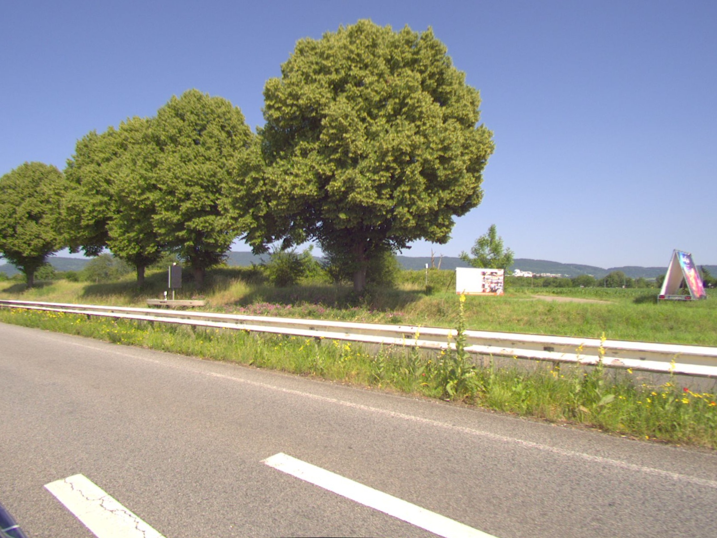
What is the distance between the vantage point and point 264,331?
864 centimetres

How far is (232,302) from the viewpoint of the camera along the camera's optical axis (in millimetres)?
32278

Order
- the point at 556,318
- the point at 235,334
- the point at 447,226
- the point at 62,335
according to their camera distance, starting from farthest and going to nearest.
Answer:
the point at 447,226 → the point at 556,318 → the point at 62,335 → the point at 235,334

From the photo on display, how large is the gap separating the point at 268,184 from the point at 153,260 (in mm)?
22868

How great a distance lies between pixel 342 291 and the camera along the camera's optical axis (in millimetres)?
28237

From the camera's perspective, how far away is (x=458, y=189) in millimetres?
19947

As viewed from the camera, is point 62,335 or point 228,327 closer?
point 228,327

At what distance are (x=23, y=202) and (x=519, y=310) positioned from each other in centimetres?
6324

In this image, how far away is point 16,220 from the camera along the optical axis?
179 ft

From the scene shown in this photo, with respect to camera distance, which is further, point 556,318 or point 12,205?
point 12,205

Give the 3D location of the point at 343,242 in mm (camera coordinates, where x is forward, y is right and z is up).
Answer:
(24670, -814, 1429)

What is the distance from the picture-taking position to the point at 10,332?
1273 cm

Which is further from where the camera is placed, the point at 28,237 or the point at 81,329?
the point at 28,237

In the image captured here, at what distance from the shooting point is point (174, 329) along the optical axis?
1120 cm

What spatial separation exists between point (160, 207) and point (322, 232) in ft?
40.5

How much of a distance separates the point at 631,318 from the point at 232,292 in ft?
85.3

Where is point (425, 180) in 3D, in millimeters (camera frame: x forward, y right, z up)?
(19471, 2846, 3695)

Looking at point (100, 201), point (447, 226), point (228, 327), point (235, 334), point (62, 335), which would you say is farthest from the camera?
point (100, 201)

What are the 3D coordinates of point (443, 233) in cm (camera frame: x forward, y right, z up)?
(2122, 397, 162)

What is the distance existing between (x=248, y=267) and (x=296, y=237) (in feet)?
101

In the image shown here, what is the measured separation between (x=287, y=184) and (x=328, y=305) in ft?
28.2

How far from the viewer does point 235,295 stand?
3351 centimetres

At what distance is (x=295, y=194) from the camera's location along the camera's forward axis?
20.7m
